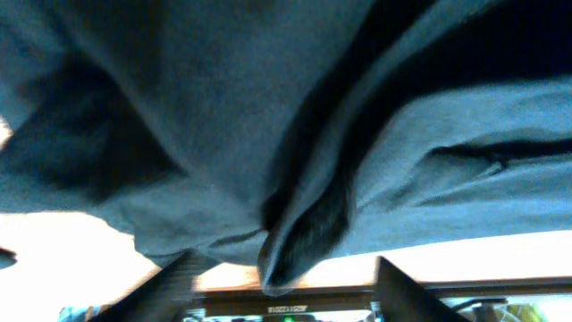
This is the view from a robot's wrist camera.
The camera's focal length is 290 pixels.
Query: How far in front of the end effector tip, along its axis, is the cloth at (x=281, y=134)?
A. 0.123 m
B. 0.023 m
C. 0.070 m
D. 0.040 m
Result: B
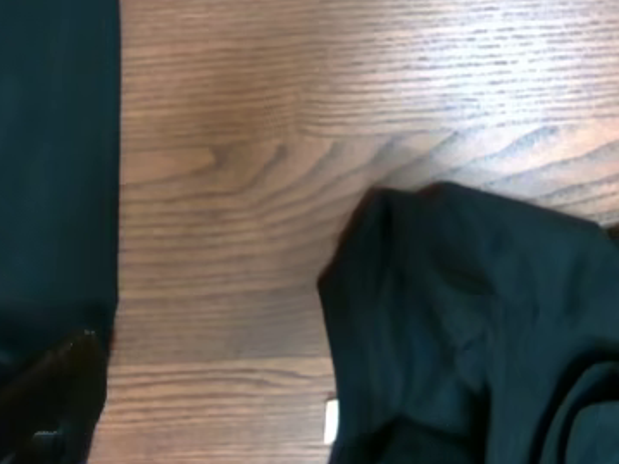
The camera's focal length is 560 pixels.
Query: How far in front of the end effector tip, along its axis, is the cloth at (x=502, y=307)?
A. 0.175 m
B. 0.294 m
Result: A
